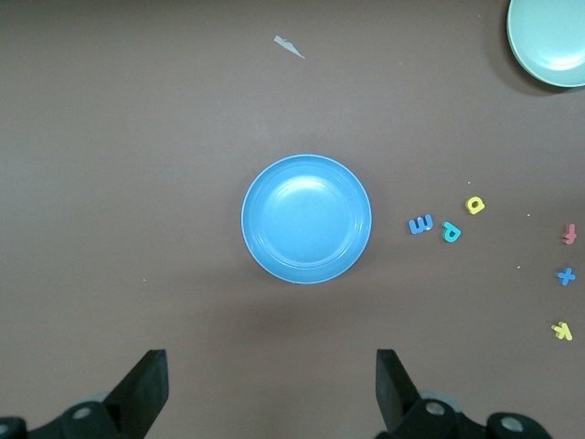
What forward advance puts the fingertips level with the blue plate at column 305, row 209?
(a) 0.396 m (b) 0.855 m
(a)
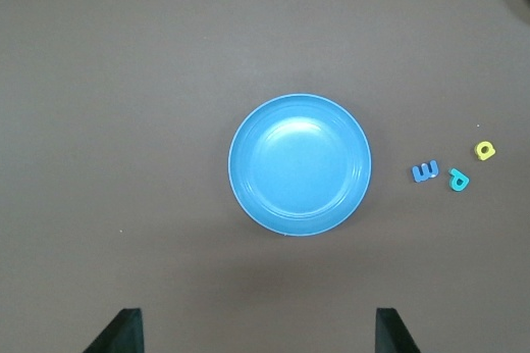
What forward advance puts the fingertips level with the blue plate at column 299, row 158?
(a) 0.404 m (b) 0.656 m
(a)
